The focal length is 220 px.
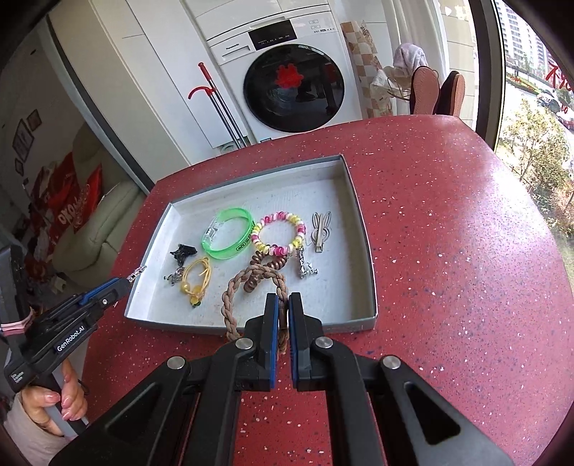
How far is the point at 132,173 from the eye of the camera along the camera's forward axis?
938 millimetres

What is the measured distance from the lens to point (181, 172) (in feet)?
1.602

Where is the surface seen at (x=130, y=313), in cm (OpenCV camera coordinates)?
(-19.7, 9.0, 23.0)

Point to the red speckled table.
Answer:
(448,233)

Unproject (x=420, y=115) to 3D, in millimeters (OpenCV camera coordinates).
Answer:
(279, -258, 319)

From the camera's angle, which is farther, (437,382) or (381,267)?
(381,267)

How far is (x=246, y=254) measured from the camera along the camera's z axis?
0.256 meters

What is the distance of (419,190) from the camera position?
0.229 m

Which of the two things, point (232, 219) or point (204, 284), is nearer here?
point (204, 284)

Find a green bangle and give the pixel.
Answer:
[230,233]

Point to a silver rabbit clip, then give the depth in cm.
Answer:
(322, 229), 23.8 cm

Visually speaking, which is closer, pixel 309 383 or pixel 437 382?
pixel 309 383

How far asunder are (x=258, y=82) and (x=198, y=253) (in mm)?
965

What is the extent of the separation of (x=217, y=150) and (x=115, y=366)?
125.0 cm

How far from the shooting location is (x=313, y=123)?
1.025m

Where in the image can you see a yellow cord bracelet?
[197, 280]

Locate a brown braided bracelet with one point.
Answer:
[237, 290]

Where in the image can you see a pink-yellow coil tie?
(278, 233)

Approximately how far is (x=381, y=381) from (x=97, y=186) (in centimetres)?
160.5

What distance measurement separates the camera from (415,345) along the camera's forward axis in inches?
5.66

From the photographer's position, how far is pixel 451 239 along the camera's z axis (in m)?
0.181

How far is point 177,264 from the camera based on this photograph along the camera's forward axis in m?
0.292

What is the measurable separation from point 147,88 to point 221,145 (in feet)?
1.919
